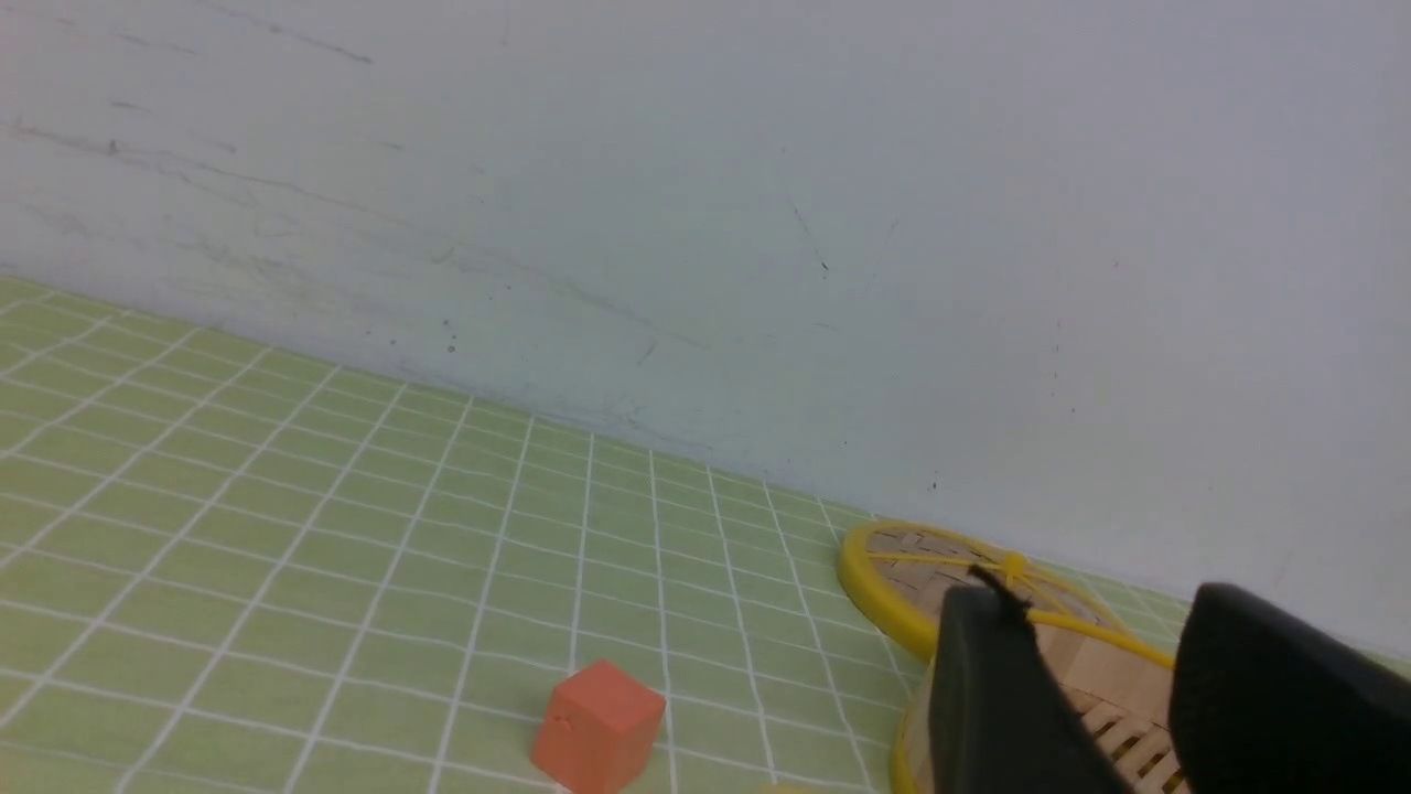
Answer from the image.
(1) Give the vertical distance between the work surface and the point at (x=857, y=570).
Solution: ~0.016 meters
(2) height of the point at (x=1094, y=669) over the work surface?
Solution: ~0.041 meters
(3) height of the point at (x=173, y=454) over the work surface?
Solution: ~0.000 meters
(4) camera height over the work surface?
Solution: ~0.258 meters
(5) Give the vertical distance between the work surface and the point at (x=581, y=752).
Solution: ~0.017 meters
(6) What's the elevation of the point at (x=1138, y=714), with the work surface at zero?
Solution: ~0.029 meters
